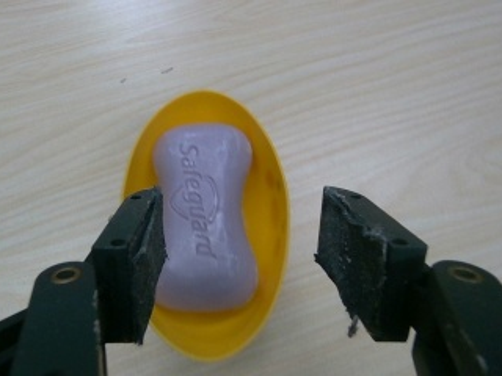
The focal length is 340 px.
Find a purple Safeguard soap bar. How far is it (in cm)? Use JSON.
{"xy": [201, 152], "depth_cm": 15.9}
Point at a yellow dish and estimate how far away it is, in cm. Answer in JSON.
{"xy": [209, 336], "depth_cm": 14.4}
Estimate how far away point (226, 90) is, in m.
0.242
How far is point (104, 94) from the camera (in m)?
0.239
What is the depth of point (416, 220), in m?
0.208
